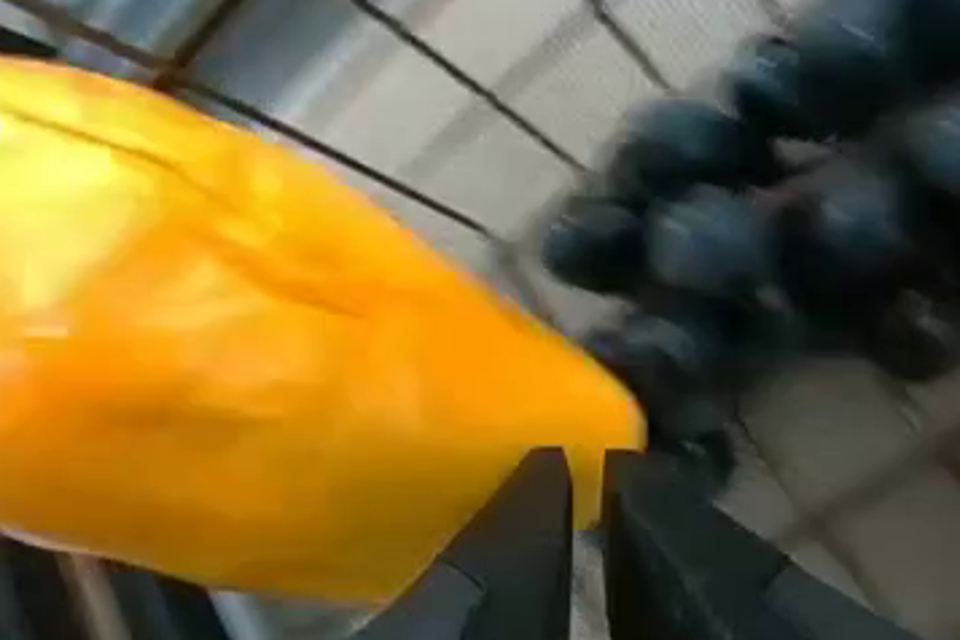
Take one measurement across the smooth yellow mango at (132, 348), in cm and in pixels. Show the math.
Actual size ~ 5.2 cm
Endpoints: (49, 546), (228, 125)
Apparent size = sqrt((228 - 49)**2 + (546 - 125)**2) = 457 px
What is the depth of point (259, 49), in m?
0.240
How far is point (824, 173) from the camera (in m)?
0.139
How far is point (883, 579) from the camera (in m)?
0.165
